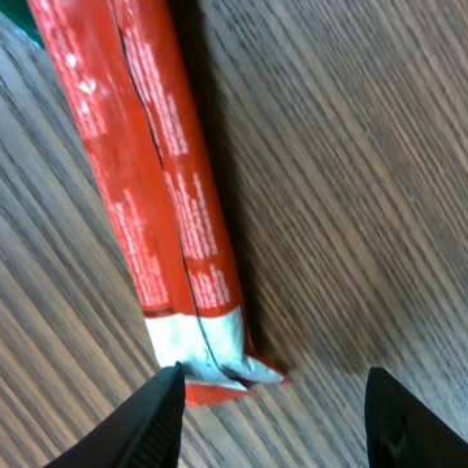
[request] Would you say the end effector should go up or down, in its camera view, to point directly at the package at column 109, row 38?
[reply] Go up to aim at the package at column 109, row 38.
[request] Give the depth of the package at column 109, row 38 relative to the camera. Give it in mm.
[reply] I'd say 84 mm.
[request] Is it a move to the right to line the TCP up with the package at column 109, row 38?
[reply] No
